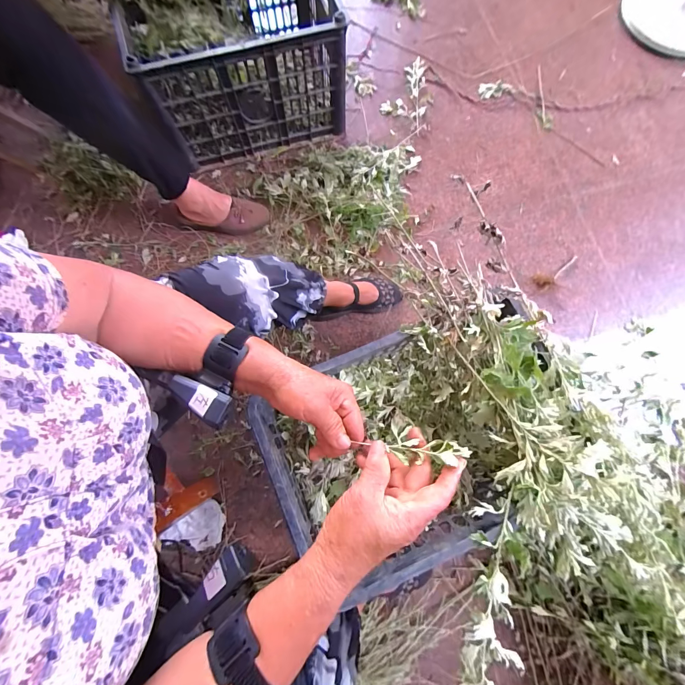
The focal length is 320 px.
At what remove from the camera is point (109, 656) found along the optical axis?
8.50 inches

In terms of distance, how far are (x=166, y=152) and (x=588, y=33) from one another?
1363 mm

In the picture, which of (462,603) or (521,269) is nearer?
(462,603)

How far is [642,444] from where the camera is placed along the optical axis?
73.3cm

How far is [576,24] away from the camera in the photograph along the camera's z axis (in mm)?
1043

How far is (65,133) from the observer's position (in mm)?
881

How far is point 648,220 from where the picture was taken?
91.2 centimetres

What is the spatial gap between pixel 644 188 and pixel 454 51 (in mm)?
705

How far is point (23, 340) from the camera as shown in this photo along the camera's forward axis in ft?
0.701

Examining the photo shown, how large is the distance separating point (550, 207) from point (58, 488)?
1.146 meters

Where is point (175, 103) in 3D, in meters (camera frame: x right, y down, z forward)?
(-0.389, -0.556, 0.745)

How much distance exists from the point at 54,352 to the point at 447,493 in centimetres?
32.5

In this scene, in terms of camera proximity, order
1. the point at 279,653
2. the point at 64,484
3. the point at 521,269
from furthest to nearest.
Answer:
the point at 521,269
the point at 279,653
the point at 64,484

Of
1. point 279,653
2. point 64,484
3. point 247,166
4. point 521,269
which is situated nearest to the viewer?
point 64,484

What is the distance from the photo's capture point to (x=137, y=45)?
2.473 ft

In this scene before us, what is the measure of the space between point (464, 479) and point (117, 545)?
0.549 m

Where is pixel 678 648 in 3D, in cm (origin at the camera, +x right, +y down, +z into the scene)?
(57.1, 52.0, 54.3)

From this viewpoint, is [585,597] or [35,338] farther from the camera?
[585,597]

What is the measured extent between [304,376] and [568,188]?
1.025 m

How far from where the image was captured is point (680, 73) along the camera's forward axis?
1013 mm

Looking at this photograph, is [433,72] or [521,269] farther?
[433,72]

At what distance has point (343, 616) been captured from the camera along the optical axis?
1.528ft

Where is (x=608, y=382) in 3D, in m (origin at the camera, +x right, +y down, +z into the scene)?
(0.670, 0.100, 0.808)
